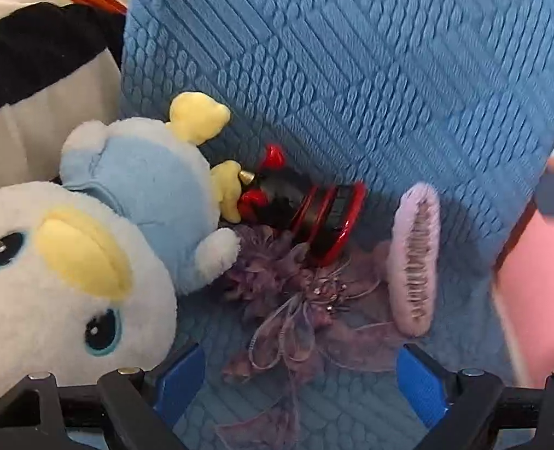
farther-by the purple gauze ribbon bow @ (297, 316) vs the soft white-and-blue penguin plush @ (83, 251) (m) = 0.099
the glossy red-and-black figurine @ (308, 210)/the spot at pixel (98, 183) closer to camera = spot at pixel (98, 183)
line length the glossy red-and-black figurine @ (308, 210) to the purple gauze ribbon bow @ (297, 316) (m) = 0.085
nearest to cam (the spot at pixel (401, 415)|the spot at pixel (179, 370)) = spot at pixel (179, 370)
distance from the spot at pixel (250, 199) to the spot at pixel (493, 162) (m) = 0.195
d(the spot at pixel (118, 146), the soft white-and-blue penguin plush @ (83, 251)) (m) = 0.095
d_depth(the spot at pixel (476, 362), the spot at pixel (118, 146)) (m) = 0.044
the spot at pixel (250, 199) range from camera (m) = 0.297
